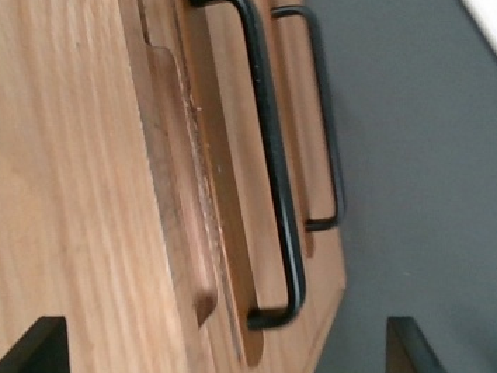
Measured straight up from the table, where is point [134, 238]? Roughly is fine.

341 mm

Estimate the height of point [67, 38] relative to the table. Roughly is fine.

338 mm

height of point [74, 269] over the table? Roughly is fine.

340 mm

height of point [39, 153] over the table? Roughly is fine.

338 mm

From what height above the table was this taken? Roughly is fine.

520 mm

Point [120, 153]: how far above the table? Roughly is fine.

340 mm

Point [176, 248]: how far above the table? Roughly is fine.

333 mm

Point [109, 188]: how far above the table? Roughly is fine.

340 mm

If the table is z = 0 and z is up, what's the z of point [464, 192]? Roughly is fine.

0 mm

